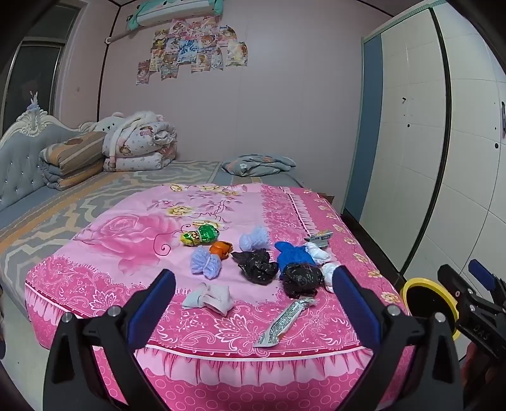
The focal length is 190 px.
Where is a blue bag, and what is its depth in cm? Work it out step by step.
Position in the image: (293, 256)
Edge pixels: (276, 260), (305, 249)
Size in pixels = sqrt((305 - 276)**2 + (260 - 249)**2) = 31 px
Actual size ~ 7.5 cm
Distance from the camera = focal length * actual size / size in pixels = 190 * 7.5 / 31 = 46.0 cm
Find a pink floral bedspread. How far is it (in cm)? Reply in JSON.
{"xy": [126, 240], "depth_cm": 43.9}
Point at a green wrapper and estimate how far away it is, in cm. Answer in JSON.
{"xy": [207, 235], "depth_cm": 48.6}
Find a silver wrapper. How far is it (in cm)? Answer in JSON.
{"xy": [285, 319], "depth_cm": 25.9}
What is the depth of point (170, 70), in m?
1.443
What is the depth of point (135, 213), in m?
0.598
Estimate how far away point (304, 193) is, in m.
1.005
